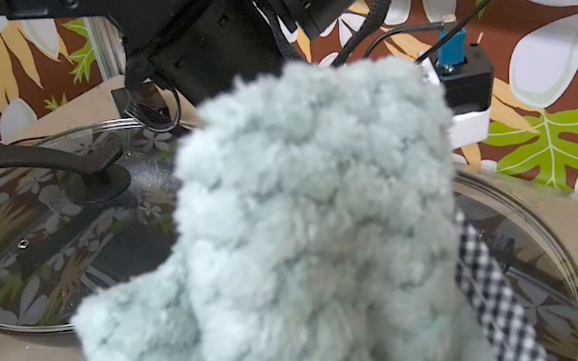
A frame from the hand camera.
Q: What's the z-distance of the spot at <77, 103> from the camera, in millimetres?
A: Looks like 873 mm.
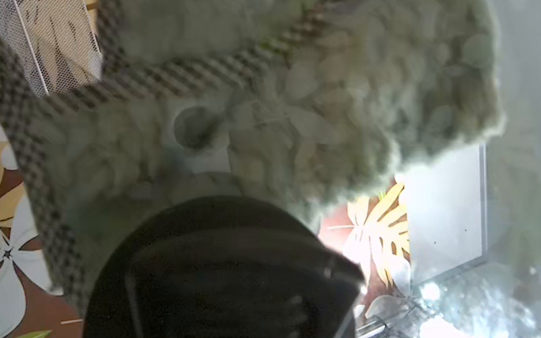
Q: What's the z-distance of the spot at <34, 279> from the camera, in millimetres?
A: Looks like 728 mm.
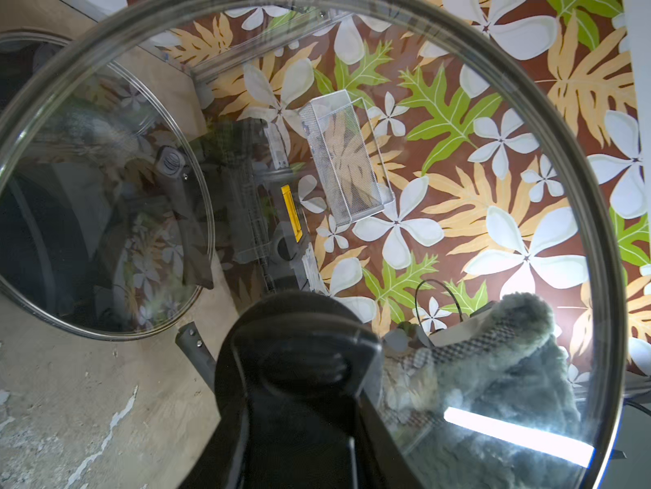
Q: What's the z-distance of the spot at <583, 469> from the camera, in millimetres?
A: Looks like 124 mm.
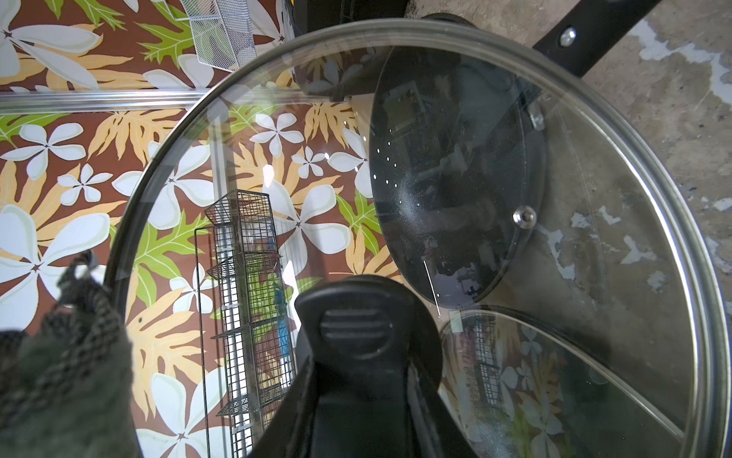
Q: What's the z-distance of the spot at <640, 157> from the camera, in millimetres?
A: Looks like 119 mm.
